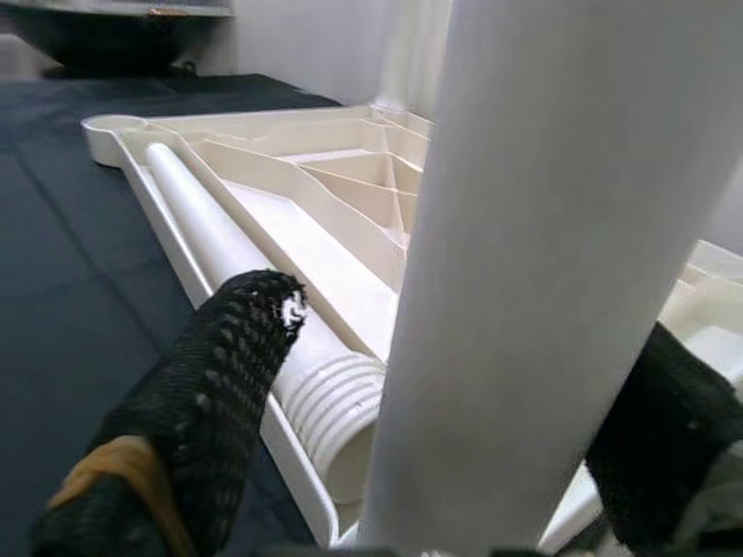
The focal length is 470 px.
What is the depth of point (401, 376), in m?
0.075
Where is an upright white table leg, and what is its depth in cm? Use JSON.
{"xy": [546, 231], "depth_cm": 5.5}
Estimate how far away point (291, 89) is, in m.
0.803
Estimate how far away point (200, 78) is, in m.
0.789
